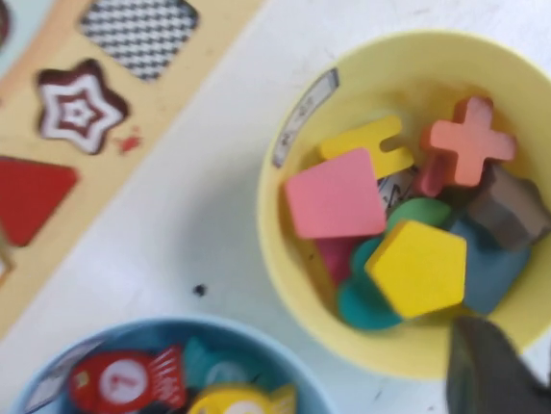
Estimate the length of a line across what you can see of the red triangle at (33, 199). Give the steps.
True size ≈ 3.1 cm
Opposite edges: (26, 245), (39, 163)
Size in the image = sqrt((39 - 26)^2 + (245 - 163)^2) = 83 px
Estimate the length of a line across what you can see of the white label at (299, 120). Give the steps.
True size ≈ 3.8 cm
Opposite edges: (271, 161), (336, 68)
Size in the image = sqrt((336 - 271)^2 + (161 - 68)^2) = 113 px
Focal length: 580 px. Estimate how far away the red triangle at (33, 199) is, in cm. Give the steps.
Depth = focal length * true size / size in the image = 580 * 3.1 / 83 = 21.7 cm
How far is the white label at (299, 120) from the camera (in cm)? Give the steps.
Depth = focal length * true size / size in the image = 580 * 3.8 / 113 = 19.5 cm
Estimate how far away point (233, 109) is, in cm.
24.1
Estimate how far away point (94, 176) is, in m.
0.224
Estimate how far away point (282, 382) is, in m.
0.225
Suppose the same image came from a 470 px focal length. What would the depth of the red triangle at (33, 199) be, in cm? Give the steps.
Depth = focal length * true size / size in the image = 470 * 3.1 / 83 = 17.6 cm
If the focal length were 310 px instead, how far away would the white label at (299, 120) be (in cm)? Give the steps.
Depth = focal length * true size / size in the image = 310 * 3.8 / 113 = 10.4 cm
